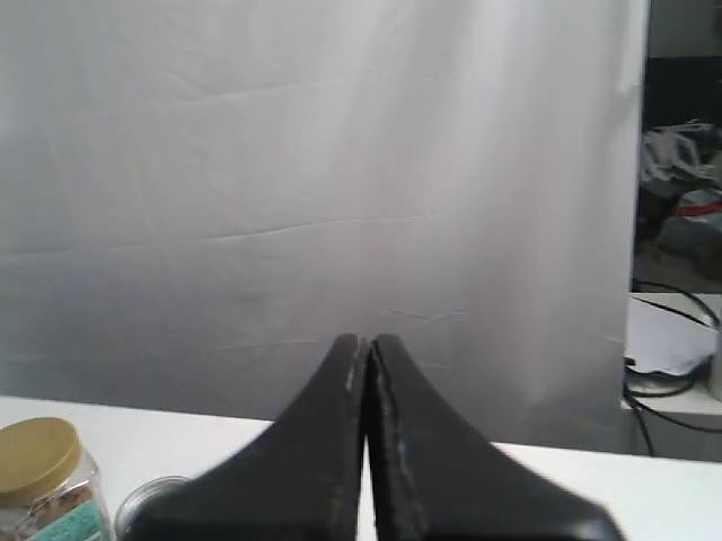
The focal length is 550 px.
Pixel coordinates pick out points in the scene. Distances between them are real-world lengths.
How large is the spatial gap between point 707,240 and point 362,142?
228.8 cm

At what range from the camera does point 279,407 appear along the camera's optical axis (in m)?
1.16

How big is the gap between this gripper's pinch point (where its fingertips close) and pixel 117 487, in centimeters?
63.8

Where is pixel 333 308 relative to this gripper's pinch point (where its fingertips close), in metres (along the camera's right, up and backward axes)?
(-0.051, -0.078, -0.922)

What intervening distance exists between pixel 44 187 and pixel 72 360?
381 millimetres

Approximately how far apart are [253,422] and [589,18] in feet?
2.28

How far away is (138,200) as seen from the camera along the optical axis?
39.99 inches

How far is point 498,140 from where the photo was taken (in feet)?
2.83

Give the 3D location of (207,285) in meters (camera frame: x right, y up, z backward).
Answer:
(-0.292, -0.071, -1.064)

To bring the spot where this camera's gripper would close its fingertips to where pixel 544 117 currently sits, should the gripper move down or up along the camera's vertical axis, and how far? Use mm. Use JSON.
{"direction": "up", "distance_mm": 226}

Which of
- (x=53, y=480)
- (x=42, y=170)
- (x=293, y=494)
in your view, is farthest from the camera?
(x=42, y=170)

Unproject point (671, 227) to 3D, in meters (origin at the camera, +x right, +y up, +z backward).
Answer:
(1.503, 0.104, -2.703)

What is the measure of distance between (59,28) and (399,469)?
1.05 meters

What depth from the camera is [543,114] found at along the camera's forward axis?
2.693 ft

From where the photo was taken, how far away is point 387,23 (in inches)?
32.60

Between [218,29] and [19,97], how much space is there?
0.40 meters

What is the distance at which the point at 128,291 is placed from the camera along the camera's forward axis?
1096 millimetres

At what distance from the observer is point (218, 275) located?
1.05 meters

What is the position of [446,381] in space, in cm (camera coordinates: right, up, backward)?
(16.5, -25.3, -106.1)

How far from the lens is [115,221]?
103.9cm

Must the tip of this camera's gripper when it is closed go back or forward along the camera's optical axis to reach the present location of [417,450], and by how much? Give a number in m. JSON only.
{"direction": "back", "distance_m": 0.048}

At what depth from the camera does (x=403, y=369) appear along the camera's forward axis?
0.10 metres

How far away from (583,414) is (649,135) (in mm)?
2751

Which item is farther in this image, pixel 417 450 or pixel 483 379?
pixel 483 379

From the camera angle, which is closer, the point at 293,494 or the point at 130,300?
the point at 293,494

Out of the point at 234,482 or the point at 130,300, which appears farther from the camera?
the point at 130,300

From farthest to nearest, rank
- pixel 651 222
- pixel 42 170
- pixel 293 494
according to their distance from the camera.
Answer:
pixel 651 222
pixel 42 170
pixel 293 494
